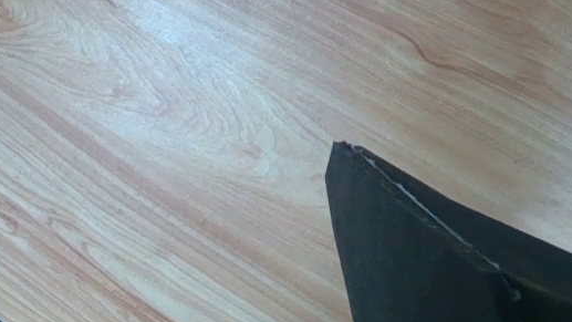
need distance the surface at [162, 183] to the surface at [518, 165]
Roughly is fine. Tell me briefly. 16 cm or so.
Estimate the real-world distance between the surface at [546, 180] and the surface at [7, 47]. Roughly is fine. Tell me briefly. Just about 27 cm.
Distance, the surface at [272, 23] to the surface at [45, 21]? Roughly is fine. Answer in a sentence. The distance is about 12 cm.
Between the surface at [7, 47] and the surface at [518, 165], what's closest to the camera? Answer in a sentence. The surface at [518, 165] is nearer the lens.
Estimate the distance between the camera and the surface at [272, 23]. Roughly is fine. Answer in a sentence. The camera is 33 cm from the surface at [272, 23].
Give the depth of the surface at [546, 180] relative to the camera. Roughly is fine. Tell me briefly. Looks like 32 cm.
